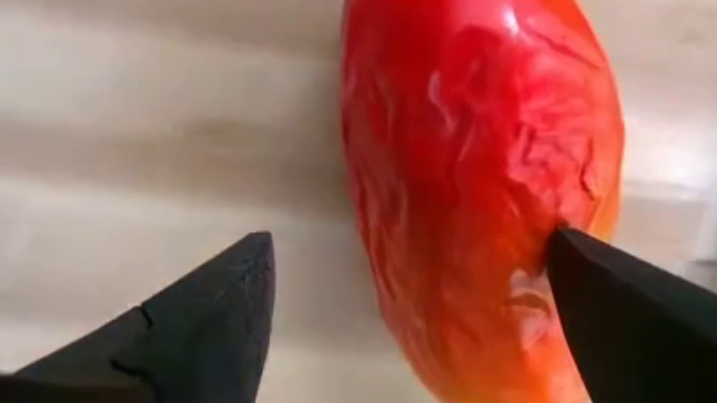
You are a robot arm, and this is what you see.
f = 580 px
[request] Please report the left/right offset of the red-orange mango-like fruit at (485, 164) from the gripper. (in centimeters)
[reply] right: 1.0 centimeters
